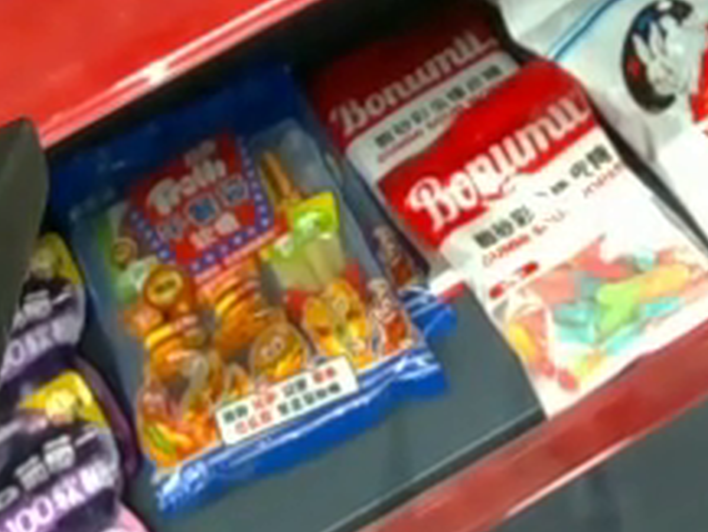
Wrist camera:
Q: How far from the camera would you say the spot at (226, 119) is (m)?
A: It's about 0.640 meters away.
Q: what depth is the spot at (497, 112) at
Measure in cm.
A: The depth is 59.0 centimeters.
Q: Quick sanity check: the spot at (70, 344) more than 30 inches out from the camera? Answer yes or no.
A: no
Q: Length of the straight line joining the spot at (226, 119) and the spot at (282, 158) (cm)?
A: Best guess: 4.5 centimeters.
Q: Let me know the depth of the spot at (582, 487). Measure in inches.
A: The camera is 36.3 inches from the spot at (582, 487).
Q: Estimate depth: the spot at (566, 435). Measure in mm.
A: Looks like 564 millimeters.
